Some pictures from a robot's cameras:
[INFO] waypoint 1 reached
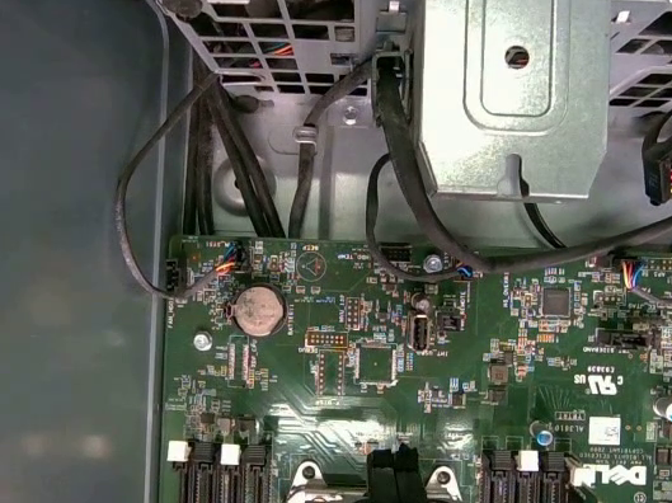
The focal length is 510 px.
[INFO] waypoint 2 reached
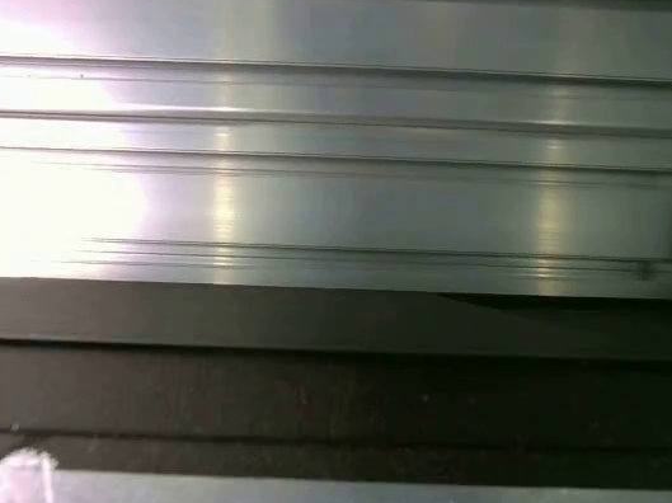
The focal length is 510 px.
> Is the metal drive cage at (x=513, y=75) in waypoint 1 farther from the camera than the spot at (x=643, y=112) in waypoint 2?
no
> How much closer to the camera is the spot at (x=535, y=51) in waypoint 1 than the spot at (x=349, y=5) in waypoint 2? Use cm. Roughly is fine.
10
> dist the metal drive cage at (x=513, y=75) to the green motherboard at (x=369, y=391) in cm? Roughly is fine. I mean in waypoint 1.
13
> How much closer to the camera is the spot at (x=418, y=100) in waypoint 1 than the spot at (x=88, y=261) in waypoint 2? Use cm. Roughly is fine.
9
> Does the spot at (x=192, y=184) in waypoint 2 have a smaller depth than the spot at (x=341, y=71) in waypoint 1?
no
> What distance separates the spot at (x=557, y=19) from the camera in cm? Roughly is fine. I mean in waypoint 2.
22
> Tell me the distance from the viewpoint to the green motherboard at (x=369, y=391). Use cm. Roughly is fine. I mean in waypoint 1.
21
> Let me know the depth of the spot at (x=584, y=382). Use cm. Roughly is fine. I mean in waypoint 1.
20
